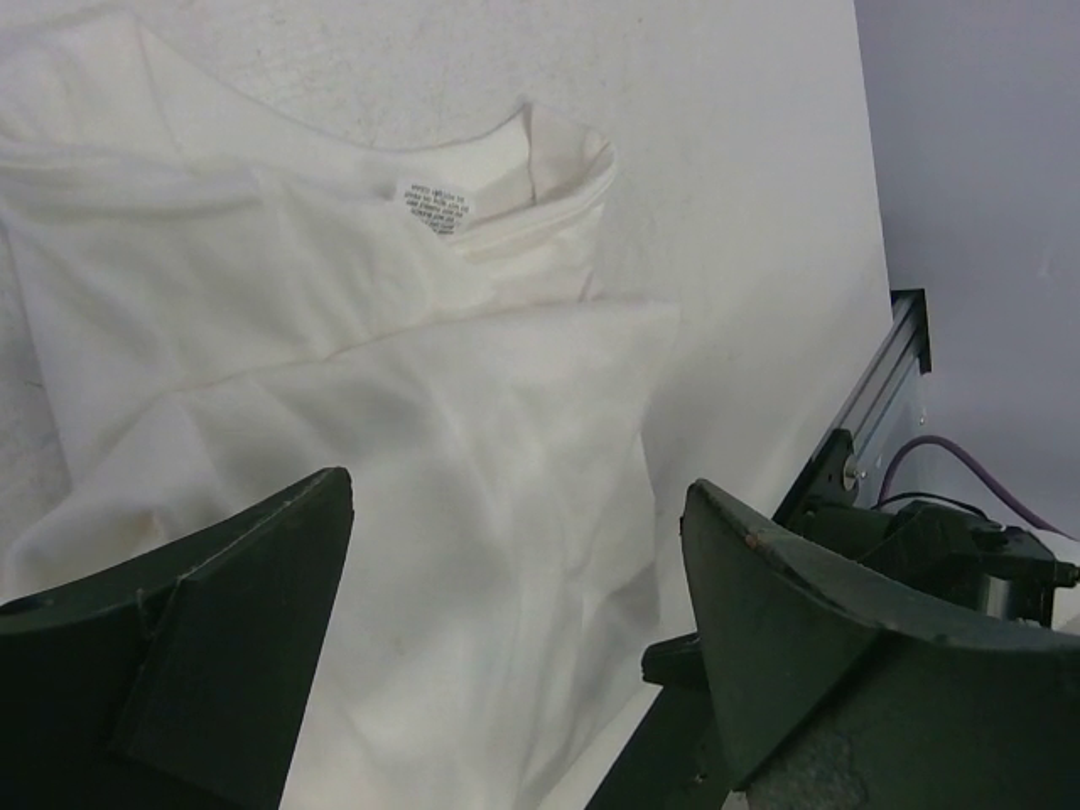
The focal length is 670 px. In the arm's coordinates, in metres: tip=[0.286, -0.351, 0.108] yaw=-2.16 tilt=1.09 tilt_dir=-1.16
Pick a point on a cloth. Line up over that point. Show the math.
Cloth: pixel (257, 316)
Where the gripper would land: (370, 463)
Gap right in the picture ≈ -0.023 m
Gap up in the picture ≈ 0.042 m
Picture right, in the arm's axes = (cos(yaw), sin(yaw)) = (cos(-2.16), sin(-2.16)) = (-0.556, -0.831)
Picture up, in the arm's axes = (-sin(yaw), cos(yaw)) = (0.831, -0.556)
Move = gap right × picture right + gap up × picture up = -0.023 × (-0.556, -0.831) + 0.042 × (0.831, -0.556) = (0.048, -0.004) m
Target = tip + move = (0.286, -0.351) + (0.048, -0.004) = (0.334, -0.355) m
Distance to move = √(0.048² + (-0.004)²) = 0.048 m
Lined up before the move (within 0.02 m)? 0.048 ≥ 0.02, so no
